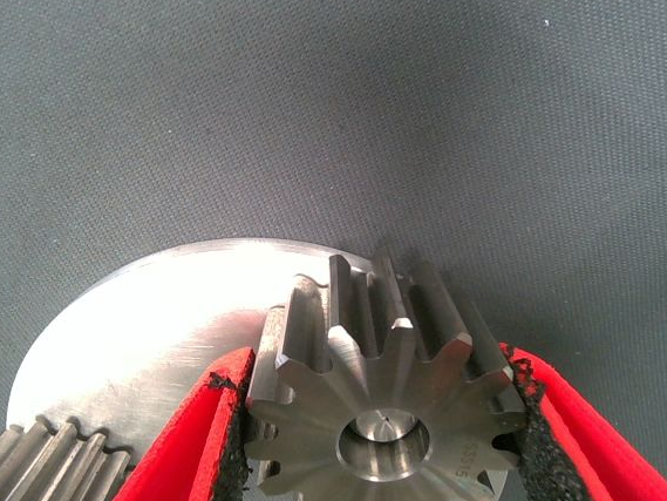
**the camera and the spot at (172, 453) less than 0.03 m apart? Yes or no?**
no

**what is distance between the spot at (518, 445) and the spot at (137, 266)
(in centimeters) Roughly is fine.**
9 cm

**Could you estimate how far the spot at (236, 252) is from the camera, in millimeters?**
100 mm

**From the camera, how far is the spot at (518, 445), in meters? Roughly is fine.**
0.08 m

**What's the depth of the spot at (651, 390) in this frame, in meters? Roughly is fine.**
0.13 m

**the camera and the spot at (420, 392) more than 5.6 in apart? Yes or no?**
no

